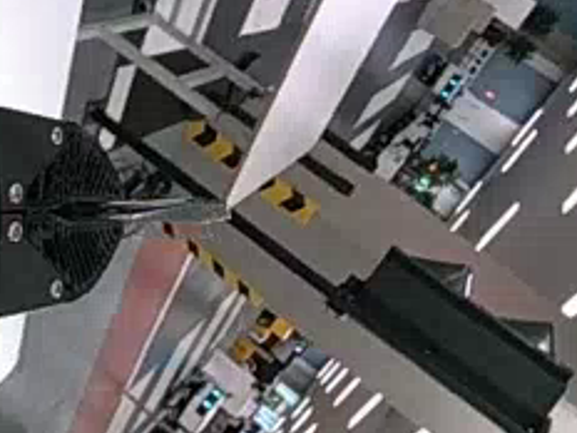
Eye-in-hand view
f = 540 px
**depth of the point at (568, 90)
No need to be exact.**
1192 cm

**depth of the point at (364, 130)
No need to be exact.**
845 cm

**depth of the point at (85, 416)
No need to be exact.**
505 cm

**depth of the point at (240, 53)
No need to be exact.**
276 cm

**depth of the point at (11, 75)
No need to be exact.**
50 cm

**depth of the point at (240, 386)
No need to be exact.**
1029 cm

